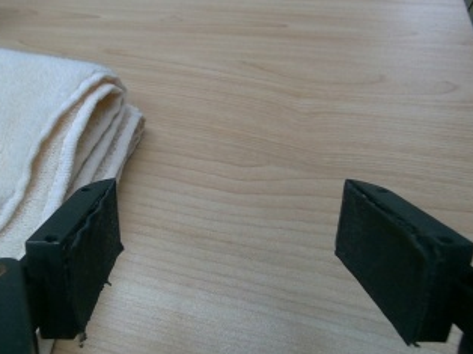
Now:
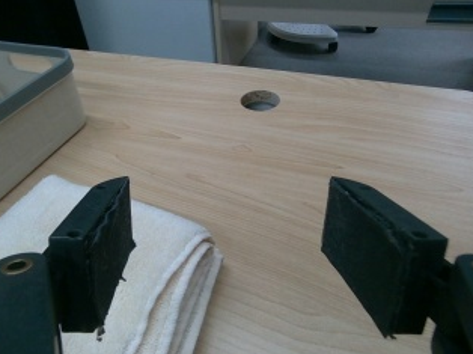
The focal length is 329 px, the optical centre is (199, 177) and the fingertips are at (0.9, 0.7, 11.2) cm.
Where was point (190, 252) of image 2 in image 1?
[85, 92]
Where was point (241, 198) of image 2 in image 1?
[169, 65]
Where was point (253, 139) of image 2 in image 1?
[185, 9]
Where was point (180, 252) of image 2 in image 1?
[72, 91]
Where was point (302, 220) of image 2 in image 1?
[241, 78]
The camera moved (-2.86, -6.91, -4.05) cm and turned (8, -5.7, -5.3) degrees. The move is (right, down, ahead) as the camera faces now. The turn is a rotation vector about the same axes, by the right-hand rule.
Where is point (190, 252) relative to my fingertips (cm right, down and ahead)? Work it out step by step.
Match in image 1: (85, 92)
Lens distortion: small
Without the rotation = (85, 92) rotated by (-8, 5.7, 5.3) degrees = (129, 133)
Parallax in y = 133 - 252 = -119 px
Pixels from centre = 133 - 177 = -44 px
Depth = (focal length * move down - pixels from centre * move ahead) / parallax = (329 * (-6.91) - (-44) * (-4.05)) / (-119) = (-2273.39 - 178.2) / (-119) = -2451.59 / (-119) = 20.6 cm
Right of the camera = (x - centre x) * depth / focal length = (190 - 199) * 20.6 / 329 = -0.6 cm
Down from the camera = (y - centre y) * depth / focal length = (252 - 177) * 20.6 / 329 = 4.7 cm
Offset = (right, down, depth) - fingertips = (-0.6, 4.7, 20.6) - (0.9, 0.7, 11.2) = (-1.5, 4.0, 9.4) cm
Between the fingers? no
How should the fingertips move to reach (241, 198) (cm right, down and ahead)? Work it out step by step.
Match in image 1: (169, 65)
Lens distortion: small
Without the rotation = (169, 65) rotated by (-8, 5.7, 5.3) degrees = (210, 114)
Parallax in y = 114 - 198 = -84 px
Pixels from centre = 114 - 177 = -63 px
Depth = (focal length * move down - pixels from centre * move ahead) / parallax = (329 * (-6.91) - (-63) * (-4.05)) / (-84) = (-2273.39 - 255.15) / (-84) = -2528.54 / (-84) = 30.1 cm
Right of the camera = (x - centre x) * depth / focal length = (241 - 199) * 30.1 / 329 = 3.8 cm
Down from the camera = (y - centre y) * depth / focal length = (198 - 177) * 30.1 / 329 = 1.9 cm
Offset = (right, down, depth) - fingertips = (3.8, 1.9, 30.1) - (0.9, 0.7, 11.2) = (2.9, 1.2, 18.9) cm
Between the fingers? no
